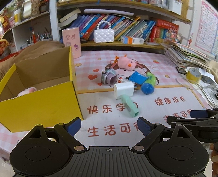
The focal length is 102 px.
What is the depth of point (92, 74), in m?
0.386
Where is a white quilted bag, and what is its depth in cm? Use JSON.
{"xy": [103, 35], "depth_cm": 54.2}
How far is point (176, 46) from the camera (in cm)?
47.4
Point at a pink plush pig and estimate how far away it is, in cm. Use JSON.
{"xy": [126, 63], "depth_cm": 39.4}
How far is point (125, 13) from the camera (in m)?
0.490
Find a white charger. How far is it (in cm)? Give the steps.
Location: (124, 89)
Endpoints: (113, 91), (134, 88)
Span in pixels = √((134 - 113)² + (91 - 88)²) = 21 px
True span ≈ 5.9 cm
Depth = focal length · true span / span in pixels = 102 · 5.9 / 21 = 28.7 cm
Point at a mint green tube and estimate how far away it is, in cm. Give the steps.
Location: (129, 106)
Endpoints: (122, 94), (136, 116)
Span in pixels = √((136 - 122)² + (116 - 94)²) = 26 px
True span ≈ 6.9 cm
Depth = focal length · true span / span in pixels = 102 · 6.9 / 26 = 27.1 cm
